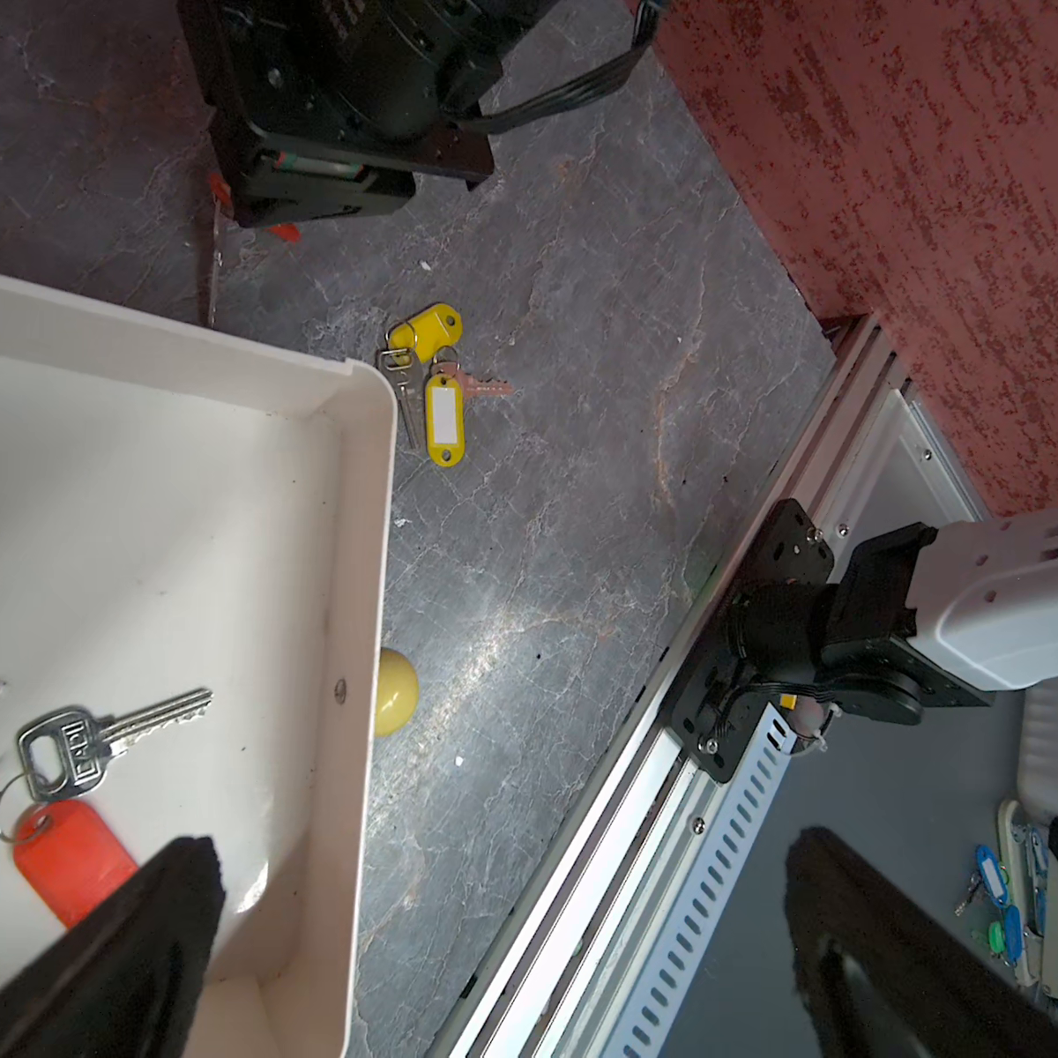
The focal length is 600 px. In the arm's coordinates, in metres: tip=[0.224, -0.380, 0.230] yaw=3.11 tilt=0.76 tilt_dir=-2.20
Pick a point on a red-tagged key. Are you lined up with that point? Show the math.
Red-tagged key: at (73, 856)
Where the gripper would land if lowered straight down: (340, 736)
Offset right in the picture: about -0.073 m
Offset up in the picture: about -0.031 m
Picture right, in the arm's axes = (cos(yaw), sin(yaw)) = (cos(3.11), sin(3.11)) = (-1.000, 0.032)
Picture up, in the arm's axes = (-sin(yaw), cos(yaw)) = (-0.032, -1.000)
Move = offset right * picture right + offset up * picture up = -0.073 * (-1.000, 0.032) + (-0.031) * (-0.032, -1.000) = (0.074, 0.029) m
Goal = tip + move = (0.224, -0.380) + (0.074, 0.029) = (0.298, -0.351) m
Distance to move = sqrt(0.074^2 + 0.029^2) = 0.079 m
Lined up (within 0.02 m)? 0.079 >= 0.02, so no
